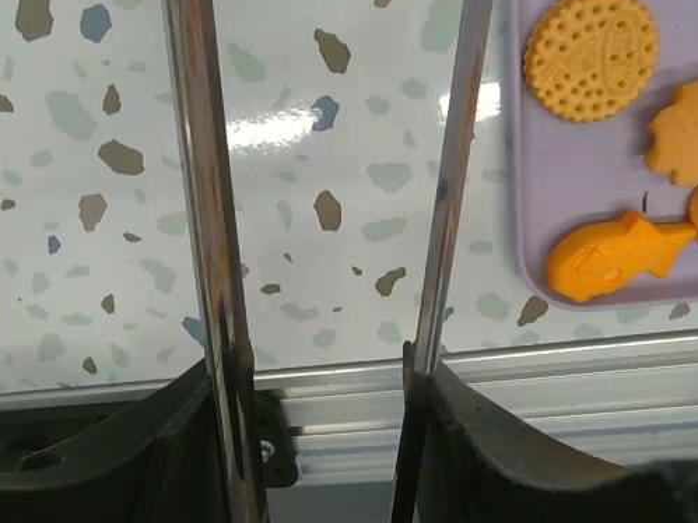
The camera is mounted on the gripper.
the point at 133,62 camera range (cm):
22.9
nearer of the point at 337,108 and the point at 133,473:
point at 133,473
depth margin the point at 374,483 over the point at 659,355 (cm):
5.9
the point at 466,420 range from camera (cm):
8.9
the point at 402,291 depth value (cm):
27.4
